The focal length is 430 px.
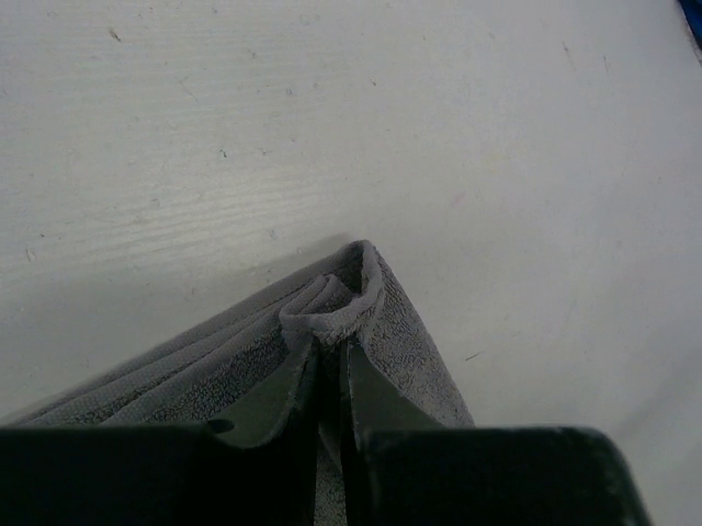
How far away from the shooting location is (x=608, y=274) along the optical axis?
287 millimetres

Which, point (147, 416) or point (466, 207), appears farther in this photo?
point (466, 207)

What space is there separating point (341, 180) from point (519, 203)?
0.115 metres

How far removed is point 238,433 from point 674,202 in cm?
38.3

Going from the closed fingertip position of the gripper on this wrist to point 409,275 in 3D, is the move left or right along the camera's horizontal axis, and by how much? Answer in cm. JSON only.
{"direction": "right", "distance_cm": 3.3}

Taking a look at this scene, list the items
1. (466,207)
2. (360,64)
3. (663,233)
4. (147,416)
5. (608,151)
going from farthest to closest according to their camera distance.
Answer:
1. (663,233)
2. (608,151)
3. (466,207)
4. (360,64)
5. (147,416)

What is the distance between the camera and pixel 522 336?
0.246 m

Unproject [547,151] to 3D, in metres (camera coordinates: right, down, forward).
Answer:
(0.117, -0.071, 0.261)

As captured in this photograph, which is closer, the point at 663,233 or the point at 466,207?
the point at 466,207

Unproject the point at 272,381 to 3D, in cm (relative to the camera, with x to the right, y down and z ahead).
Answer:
(-2.0, 2.6, 9.7)

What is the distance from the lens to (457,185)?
8.90 inches

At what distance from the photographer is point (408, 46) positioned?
0.214m

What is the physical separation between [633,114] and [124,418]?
36.3 cm

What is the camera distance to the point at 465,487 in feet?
0.101

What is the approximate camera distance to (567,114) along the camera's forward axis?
0.272 meters

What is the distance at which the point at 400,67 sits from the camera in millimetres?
211

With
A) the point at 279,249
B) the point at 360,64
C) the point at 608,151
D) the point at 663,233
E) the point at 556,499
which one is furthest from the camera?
the point at 663,233

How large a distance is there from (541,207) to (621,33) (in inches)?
6.35

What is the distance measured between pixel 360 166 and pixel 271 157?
4.2 cm

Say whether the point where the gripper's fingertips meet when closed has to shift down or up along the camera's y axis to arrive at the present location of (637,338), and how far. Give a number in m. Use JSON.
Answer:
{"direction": "down", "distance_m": 0.027}

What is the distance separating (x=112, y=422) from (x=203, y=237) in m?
0.071

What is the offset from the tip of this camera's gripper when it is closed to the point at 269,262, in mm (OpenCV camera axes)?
(-28, -26, 28)

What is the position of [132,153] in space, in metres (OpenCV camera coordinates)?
(-0.082, -0.041, 0.153)

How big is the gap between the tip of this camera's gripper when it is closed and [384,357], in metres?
0.036

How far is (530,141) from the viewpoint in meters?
0.254

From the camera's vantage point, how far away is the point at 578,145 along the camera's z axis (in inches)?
10.86

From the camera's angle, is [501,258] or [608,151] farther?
[608,151]
